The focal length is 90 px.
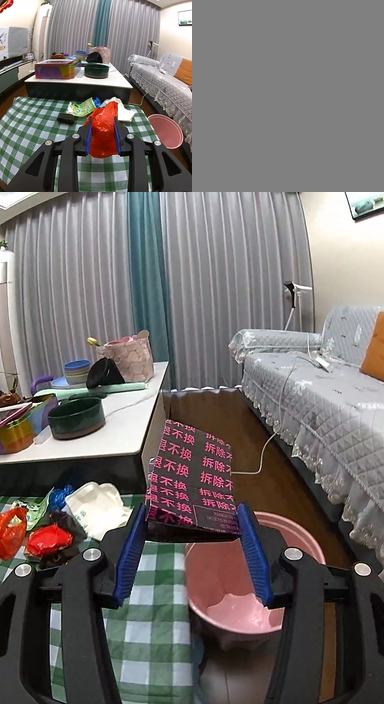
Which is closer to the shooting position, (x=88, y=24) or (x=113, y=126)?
(x=113, y=126)

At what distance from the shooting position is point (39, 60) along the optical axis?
1555 mm

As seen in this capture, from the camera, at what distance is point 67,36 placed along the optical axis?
5.985 ft

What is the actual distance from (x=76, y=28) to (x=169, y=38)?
2217 mm

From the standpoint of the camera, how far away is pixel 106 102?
39.4cm

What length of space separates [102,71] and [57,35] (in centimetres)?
218.8

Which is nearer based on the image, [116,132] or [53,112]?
[116,132]

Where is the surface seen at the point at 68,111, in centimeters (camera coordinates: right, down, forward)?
(-10.8, 5.9, 33.5)

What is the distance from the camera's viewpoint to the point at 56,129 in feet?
0.935

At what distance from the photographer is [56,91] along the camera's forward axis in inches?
16.62

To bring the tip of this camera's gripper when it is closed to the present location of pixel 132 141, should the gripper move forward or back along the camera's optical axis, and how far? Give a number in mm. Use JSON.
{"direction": "back", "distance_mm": 66}

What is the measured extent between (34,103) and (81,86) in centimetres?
27.1

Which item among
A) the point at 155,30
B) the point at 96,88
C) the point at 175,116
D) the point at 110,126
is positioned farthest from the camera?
the point at 155,30

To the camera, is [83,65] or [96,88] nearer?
[96,88]

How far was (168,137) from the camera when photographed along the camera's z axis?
14.95 inches

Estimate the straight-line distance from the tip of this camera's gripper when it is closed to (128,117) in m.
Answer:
0.230

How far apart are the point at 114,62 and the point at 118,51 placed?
30.4 centimetres

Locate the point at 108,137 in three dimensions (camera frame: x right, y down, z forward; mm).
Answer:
(14, 51, 103)

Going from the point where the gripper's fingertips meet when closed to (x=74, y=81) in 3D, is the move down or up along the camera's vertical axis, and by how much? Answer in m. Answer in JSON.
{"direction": "up", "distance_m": 0.105}

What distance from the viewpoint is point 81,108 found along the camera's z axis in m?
0.381

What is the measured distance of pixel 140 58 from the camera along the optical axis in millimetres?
1542

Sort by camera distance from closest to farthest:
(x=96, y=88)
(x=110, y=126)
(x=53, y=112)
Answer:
(x=110, y=126)
(x=53, y=112)
(x=96, y=88)

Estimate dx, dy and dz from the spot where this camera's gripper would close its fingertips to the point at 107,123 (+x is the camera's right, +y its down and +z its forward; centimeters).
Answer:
(0.3, -0.2, -2.6)

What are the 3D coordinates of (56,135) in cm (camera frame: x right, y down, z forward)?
(-13.3, 13.0, 26.1)

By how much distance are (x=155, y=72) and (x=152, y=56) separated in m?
1.407

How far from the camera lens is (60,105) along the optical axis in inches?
15.80
